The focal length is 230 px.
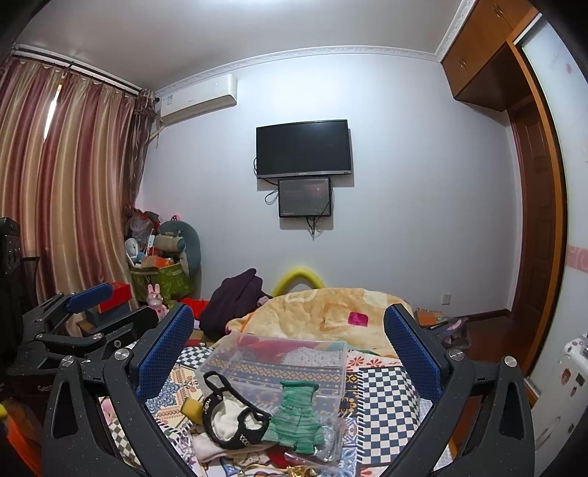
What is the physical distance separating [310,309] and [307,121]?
1.373 m

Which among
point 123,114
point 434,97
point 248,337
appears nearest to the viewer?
point 248,337

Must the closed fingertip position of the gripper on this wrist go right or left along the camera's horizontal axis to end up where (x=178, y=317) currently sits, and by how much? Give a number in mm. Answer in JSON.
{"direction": "left", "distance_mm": 52}

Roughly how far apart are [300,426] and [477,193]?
6.821ft

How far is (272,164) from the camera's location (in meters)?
1.667

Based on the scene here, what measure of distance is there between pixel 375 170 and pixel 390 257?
2.220 feet

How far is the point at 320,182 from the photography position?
160.5 centimetres

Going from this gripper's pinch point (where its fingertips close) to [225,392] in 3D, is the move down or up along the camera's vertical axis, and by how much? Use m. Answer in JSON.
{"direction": "down", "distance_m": 0.215}

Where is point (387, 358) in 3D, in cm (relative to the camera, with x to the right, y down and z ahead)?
(24.8, 28.5, 47.0)

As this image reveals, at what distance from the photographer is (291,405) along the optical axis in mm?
254

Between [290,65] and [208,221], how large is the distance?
5.323 feet

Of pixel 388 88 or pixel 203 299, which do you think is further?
pixel 203 299

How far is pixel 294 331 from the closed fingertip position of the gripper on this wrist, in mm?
808

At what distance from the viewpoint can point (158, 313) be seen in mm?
1093

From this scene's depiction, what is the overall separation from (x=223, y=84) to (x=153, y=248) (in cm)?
156.6

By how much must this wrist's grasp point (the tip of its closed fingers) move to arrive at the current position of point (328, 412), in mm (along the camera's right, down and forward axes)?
(65, 234, 154)

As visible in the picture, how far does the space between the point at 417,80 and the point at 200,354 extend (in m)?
2.368

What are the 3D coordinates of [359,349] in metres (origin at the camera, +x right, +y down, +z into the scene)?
(0.237, 0.350, 0.667)

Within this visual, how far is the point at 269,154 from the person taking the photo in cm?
166.3

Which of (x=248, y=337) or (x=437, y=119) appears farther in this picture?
(x=437, y=119)

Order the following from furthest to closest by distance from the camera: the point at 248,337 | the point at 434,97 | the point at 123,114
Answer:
the point at 123,114 → the point at 434,97 → the point at 248,337

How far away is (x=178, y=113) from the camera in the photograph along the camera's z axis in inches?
69.73

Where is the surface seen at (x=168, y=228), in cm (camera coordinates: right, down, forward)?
(-108.9, -13.5, 189.0)

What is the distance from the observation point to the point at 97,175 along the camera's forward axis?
1350 millimetres

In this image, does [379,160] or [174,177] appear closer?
[379,160]

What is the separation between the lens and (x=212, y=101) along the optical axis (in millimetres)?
1677

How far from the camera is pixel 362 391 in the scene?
349 millimetres
